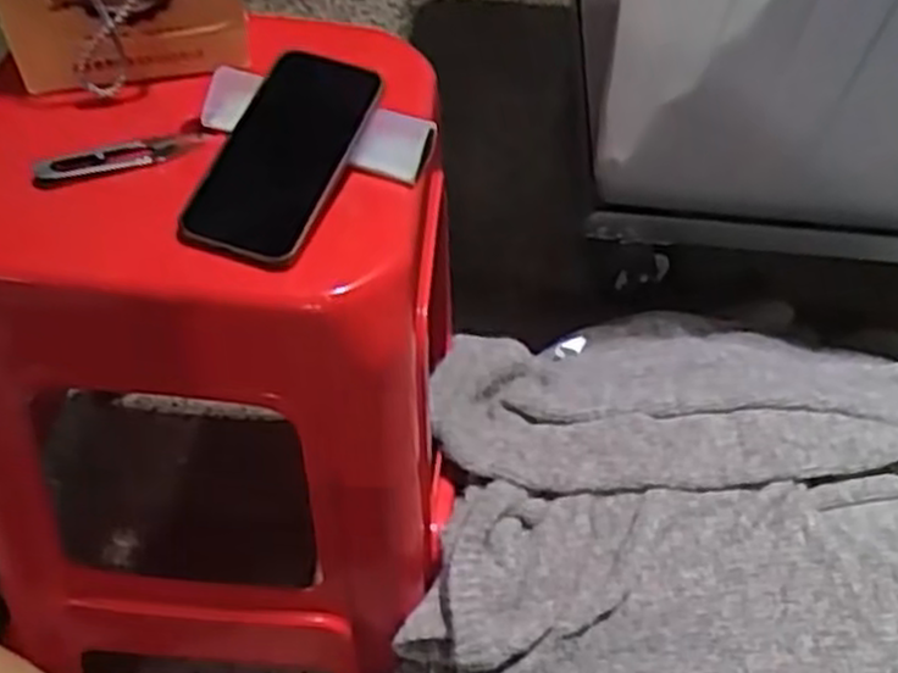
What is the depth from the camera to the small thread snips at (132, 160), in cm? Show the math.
Edge pixels: (31, 175), (210, 136)
True size across the view ≈ 11.6 cm
Size in the image = √((210 − 31)² + (175 − 136)²) = 183 px
Focal length ≈ 950 px
Distance = focal length × true size ÷ size in the image = 950 × 11.6 ÷ 183 = 60.2 cm
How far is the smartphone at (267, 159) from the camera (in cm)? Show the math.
Edge pixels: (340, 62), (227, 257)
True size across the view ≈ 14.1 cm
Size in the image = √((340 − 227)² + (257 − 62)²) = 225 px
Distance = focal length × true size ÷ size in the image = 950 × 14.1 ÷ 225 = 59.5 cm
